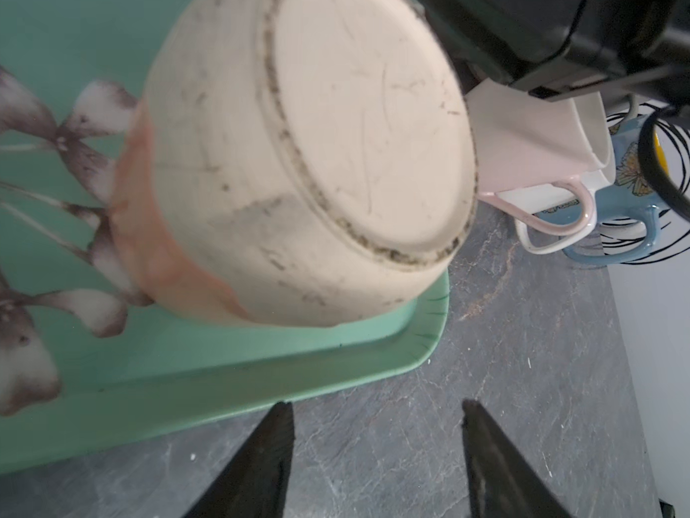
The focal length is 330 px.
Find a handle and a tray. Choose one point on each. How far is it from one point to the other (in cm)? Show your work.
Handle: pixel (648, 216), depth ≈ 30.6 cm
Tray: pixel (191, 374), depth ≈ 12.1 cm
Difference in the image plane ≈ 32.1 cm
Depth difference = 30.6 - 12.1 = 18.5 cm
Straight-line distance = sqrt(difference in the image plane^2 + depth difference^2) = sqrt(32.1^2 + 18.5^2) = 37.0 cm
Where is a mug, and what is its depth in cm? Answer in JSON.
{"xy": [542, 144], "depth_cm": 19.5}
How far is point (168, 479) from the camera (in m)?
0.114
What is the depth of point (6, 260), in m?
0.095
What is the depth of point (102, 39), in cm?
12.0
